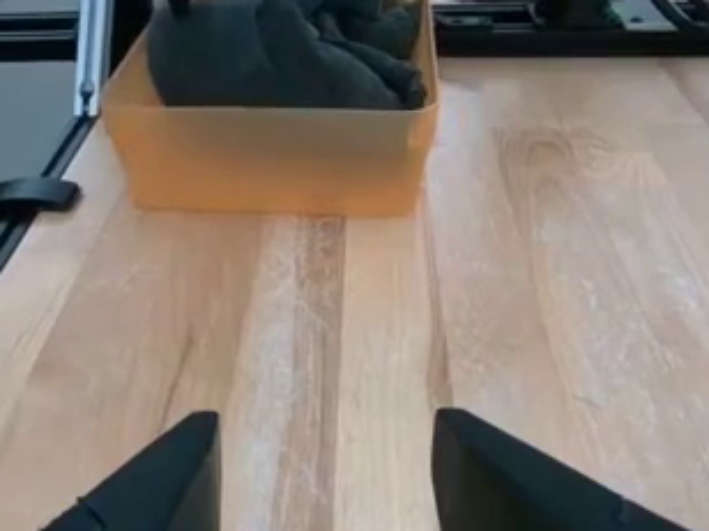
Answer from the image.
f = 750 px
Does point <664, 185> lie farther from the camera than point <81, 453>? Yes
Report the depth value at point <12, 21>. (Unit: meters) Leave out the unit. 0.645
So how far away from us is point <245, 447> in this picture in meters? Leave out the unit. 0.294
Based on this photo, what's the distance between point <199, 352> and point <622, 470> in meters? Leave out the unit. 0.182
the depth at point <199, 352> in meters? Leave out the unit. 0.339
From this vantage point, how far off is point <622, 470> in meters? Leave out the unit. 0.295
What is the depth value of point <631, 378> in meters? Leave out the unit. 0.337
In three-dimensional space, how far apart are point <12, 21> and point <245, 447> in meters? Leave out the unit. 0.528
